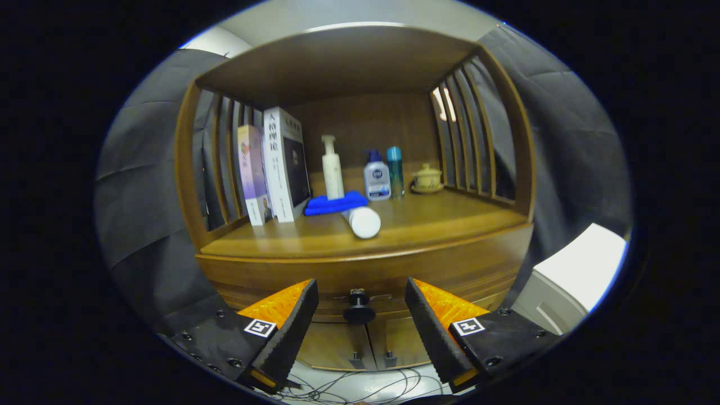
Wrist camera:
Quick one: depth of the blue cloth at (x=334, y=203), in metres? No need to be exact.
0.38 m
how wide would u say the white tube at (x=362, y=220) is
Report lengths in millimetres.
39 mm
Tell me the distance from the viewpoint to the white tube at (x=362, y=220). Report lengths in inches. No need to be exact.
9 in
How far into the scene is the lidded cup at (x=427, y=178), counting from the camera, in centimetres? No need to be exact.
43 cm
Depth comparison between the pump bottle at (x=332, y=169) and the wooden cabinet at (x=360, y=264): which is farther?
the pump bottle
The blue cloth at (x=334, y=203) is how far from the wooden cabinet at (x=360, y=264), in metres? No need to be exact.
0.21 m
